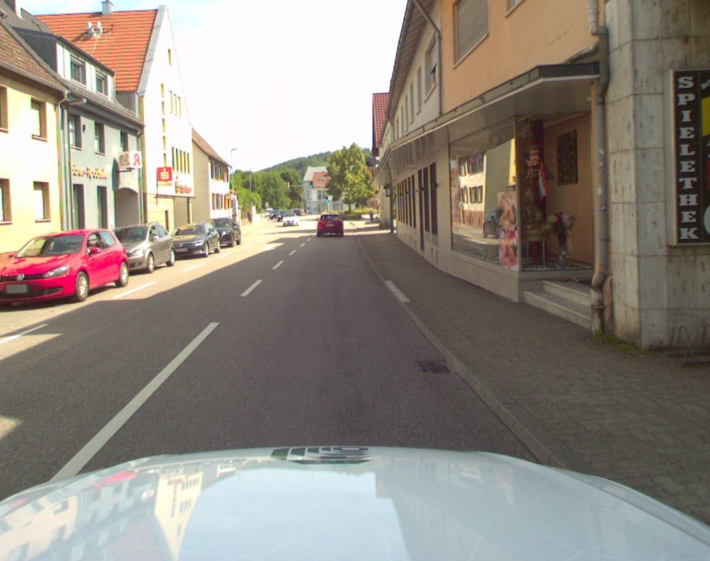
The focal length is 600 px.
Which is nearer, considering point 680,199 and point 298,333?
point 680,199

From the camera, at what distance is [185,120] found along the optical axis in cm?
3863

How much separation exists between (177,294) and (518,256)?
6.65 meters

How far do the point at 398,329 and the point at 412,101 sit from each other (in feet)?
47.6

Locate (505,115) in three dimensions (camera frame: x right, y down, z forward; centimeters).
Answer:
(226, -249, 907)

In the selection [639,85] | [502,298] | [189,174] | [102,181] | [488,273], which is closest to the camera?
[639,85]

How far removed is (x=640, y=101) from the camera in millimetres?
6118

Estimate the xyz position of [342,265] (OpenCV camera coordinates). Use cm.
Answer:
(-49, -52, 1903)

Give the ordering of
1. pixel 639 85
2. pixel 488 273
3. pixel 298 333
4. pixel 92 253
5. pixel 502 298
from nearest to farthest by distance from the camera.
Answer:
pixel 639 85
pixel 298 333
pixel 502 298
pixel 488 273
pixel 92 253

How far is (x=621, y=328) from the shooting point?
6598mm

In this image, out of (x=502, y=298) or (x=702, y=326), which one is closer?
(x=702, y=326)

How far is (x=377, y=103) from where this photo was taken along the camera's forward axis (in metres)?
51.2

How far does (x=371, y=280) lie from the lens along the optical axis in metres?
14.6

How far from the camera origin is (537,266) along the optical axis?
9.76 m

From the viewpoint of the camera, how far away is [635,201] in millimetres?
6348

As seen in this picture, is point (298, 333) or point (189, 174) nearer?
point (298, 333)

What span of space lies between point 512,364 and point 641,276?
1.81m

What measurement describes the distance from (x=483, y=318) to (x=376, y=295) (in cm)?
382

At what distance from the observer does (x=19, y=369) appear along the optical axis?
6.00 m

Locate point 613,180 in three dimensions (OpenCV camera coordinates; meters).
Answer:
(2.68, -1.05, 6.41)

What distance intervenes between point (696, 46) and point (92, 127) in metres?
21.8

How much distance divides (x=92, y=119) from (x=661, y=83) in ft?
72.1

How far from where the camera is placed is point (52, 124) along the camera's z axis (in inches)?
760
